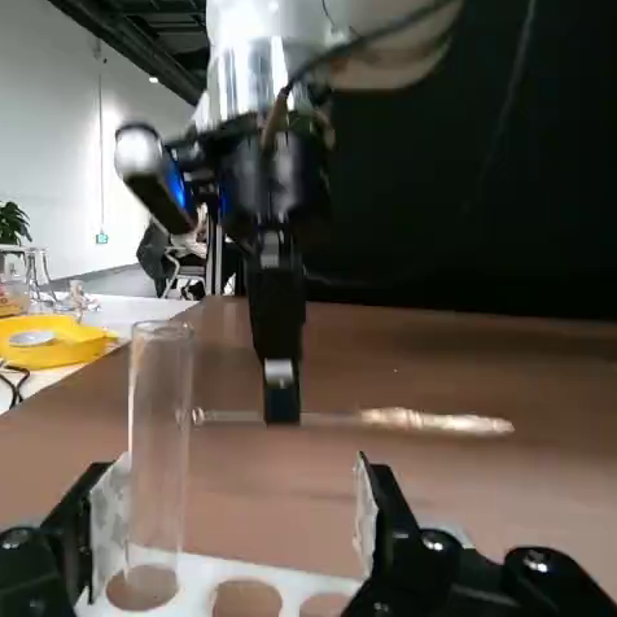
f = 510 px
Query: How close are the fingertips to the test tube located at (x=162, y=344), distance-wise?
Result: 2.0in
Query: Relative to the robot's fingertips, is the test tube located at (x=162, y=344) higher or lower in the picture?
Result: higher
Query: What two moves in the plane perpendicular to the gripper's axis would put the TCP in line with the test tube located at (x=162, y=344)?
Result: 1.1in left, 1.5in up
